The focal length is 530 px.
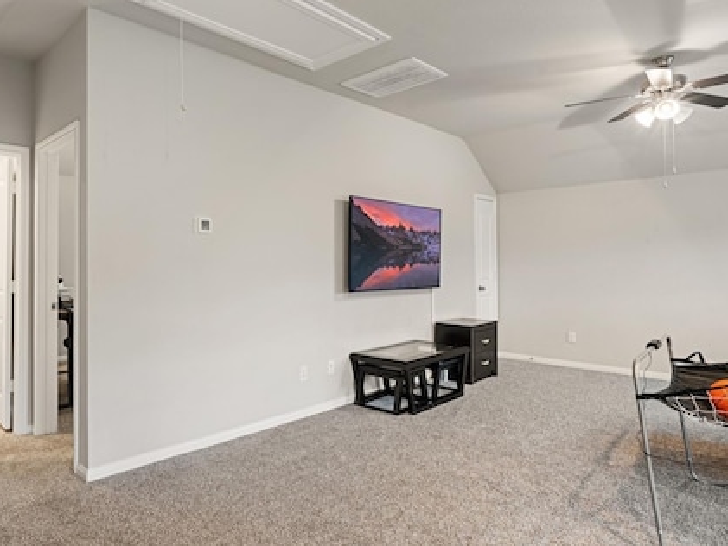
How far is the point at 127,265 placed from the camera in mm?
3027

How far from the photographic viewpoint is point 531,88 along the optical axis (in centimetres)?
444

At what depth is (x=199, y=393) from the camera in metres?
3.43

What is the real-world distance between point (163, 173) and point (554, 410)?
3.62 meters

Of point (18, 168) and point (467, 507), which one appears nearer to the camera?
point (467, 507)

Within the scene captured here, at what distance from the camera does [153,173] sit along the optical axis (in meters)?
3.15

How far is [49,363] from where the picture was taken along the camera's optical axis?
3.64m

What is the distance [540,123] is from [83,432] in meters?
4.94

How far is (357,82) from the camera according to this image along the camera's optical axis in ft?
13.6

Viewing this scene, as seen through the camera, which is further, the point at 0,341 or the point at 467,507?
the point at 0,341

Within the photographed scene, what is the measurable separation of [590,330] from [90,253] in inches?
218

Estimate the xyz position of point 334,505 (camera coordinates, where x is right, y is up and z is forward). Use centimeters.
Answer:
(-16, -118, 271)

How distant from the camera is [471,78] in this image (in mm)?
4173

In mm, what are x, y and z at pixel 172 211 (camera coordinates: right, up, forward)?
(-1237, 395, 3256)

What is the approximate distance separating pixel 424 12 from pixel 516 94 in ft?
6.02

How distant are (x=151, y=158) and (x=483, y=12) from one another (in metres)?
2.15

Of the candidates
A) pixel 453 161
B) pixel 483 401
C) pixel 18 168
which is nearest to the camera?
pixel 18 168

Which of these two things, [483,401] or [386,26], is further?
[483,401]

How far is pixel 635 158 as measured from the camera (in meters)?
5.80

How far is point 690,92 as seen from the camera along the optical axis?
362 centimetres

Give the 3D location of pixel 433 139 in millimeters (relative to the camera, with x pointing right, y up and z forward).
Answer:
(720, 1444, 5694)

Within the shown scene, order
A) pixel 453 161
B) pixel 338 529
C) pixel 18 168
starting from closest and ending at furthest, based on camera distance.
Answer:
1. pixel 338 529
2. pixel 18 168
3. pixel 453 161

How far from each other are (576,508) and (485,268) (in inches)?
172
